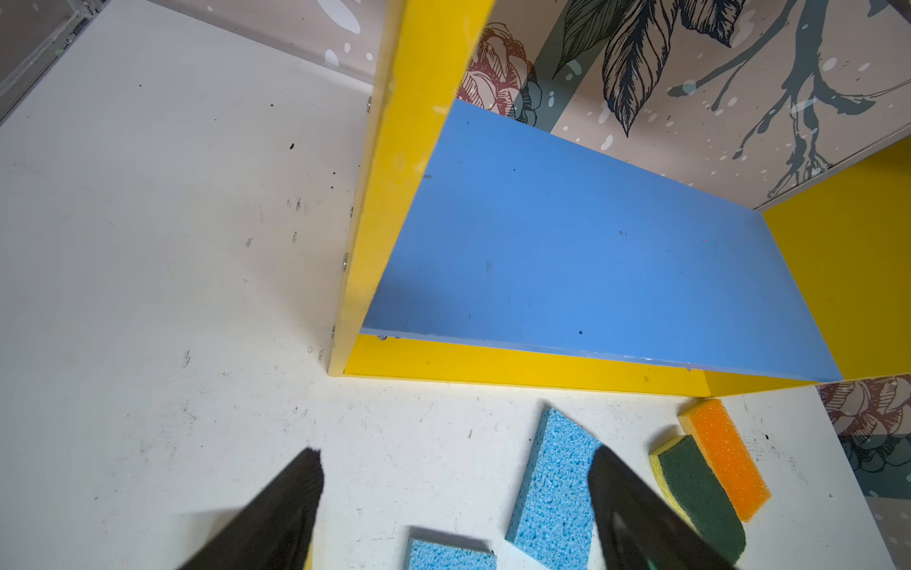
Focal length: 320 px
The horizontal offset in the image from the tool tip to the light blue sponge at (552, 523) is 9.2 cm to the right.
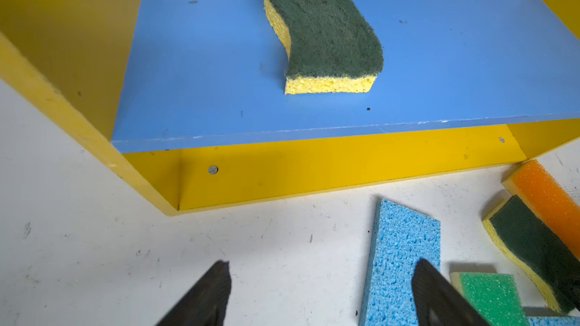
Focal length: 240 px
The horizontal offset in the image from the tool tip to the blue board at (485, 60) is 16.7 cm to the right.
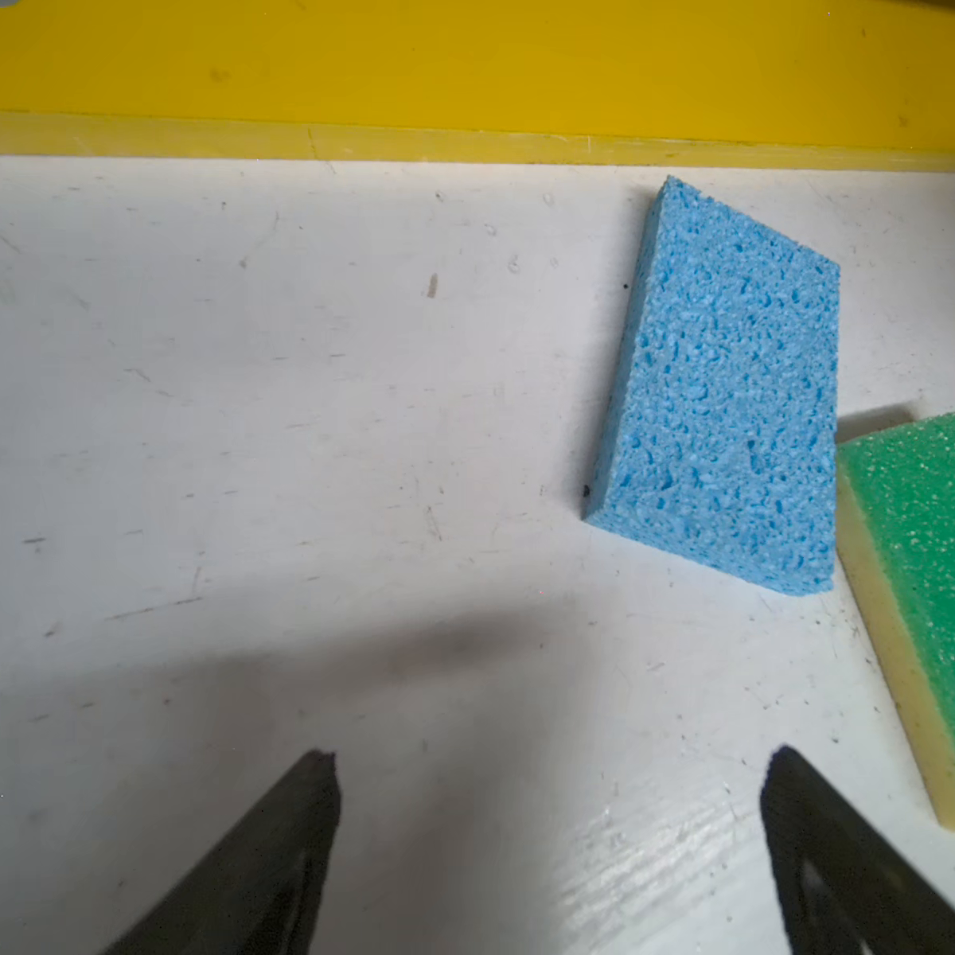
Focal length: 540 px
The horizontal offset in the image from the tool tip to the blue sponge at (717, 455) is 5.3 cm to the right.
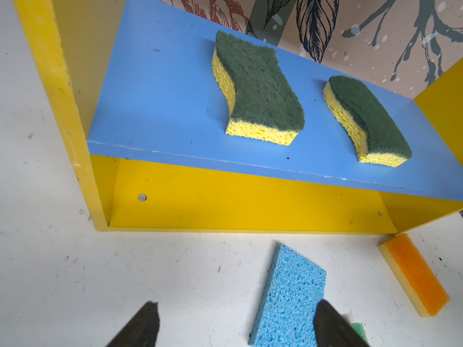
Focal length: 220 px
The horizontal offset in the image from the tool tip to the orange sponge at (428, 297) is 31.6 cm to the right.
